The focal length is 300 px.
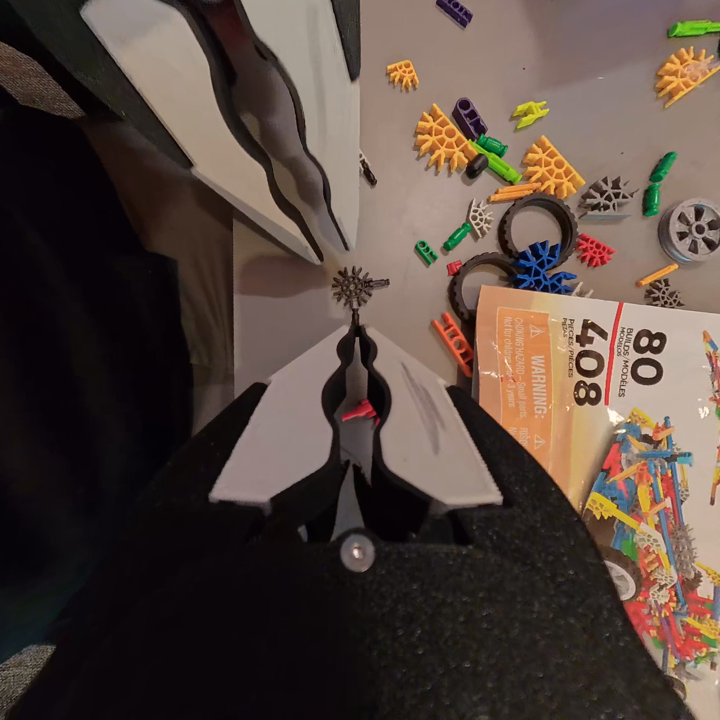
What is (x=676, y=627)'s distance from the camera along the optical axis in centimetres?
16.8

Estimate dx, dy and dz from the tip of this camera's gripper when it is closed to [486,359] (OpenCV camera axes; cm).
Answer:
(6.5, 1.5, 0.4)

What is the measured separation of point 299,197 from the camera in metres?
0.17

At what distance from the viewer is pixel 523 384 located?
6.22 inches

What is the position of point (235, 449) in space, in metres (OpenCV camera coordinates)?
(-0.031, 0.022, 0.074)

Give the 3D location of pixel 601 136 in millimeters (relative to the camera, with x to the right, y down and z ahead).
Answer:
(147, -136, 184)

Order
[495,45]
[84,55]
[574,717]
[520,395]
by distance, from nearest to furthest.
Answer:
1. [574,717]
2. [84,55]
3. [520,395]
4. [495,45]

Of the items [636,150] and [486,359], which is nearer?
[486,359]

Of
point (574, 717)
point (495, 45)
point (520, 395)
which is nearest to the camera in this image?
point (574, 717)

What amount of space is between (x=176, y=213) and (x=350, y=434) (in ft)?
0.78

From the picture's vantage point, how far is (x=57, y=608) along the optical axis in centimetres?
16.6

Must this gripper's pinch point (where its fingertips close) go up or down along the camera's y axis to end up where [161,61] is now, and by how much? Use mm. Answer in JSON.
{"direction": "up", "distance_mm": 75}

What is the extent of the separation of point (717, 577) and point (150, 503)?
0.28 m

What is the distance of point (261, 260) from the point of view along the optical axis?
16.9 centimetres

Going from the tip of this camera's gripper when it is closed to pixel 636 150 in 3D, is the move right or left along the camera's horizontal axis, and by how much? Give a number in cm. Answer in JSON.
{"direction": "right", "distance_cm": 16.8}

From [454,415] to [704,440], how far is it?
19.9 cm

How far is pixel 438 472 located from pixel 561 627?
0.03 metres

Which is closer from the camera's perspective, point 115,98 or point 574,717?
point 574,717

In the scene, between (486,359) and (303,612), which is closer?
(303,612)

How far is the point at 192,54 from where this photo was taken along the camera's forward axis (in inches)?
3.58

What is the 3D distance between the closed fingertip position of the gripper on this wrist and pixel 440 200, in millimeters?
94

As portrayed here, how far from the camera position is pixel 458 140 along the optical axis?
0.569 ft

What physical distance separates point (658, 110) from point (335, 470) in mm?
286

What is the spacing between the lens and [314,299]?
170mm

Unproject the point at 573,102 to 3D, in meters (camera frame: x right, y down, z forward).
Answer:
(0.129, -0.156, 0.183)

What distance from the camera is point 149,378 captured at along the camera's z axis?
209 mm

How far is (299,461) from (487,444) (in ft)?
0.15
